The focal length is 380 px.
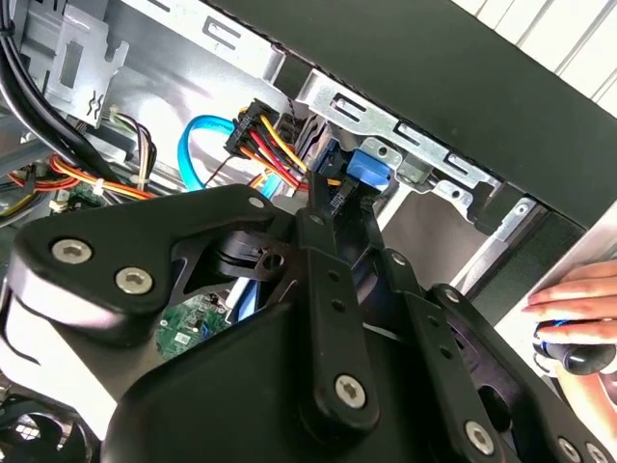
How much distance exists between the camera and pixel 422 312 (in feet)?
0.312

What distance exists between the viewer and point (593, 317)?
1.102 ft

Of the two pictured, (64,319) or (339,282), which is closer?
(64,319)

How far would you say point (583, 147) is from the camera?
0.132 m

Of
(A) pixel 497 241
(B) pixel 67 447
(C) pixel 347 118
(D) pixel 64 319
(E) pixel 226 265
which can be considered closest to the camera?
(D) pixel 64 319

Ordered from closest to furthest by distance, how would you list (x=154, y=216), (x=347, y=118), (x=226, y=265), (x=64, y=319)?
(x=64, y=319) < (x=154, y=216) < (x=226, y=265) < (x=347, y=118)

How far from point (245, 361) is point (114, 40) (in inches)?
8.99

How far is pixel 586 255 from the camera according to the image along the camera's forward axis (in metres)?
0.355

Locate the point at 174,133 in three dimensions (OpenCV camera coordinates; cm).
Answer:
(-10.6, -7.6, 30.3)

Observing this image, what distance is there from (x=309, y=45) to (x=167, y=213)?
2.73 inches

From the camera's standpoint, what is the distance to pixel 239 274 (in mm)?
108

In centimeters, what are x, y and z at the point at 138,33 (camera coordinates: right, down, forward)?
(-12.0, -14.0, 26.9)

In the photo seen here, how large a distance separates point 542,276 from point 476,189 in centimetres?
4.5

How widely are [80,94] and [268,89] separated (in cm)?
12.5

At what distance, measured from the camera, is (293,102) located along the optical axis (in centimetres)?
28.7

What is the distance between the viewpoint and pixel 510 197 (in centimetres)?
14.5

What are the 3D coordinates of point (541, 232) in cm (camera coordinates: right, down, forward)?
(9.1, 0.1, 14.7)

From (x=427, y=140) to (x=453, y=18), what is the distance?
38mm

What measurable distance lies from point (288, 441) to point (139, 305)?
0.108 ft

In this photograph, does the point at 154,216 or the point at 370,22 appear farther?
the point at 370,22

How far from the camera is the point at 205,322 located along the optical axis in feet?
1.169

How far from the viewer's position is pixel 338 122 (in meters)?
0.133

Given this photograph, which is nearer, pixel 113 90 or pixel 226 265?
pixel 226 265
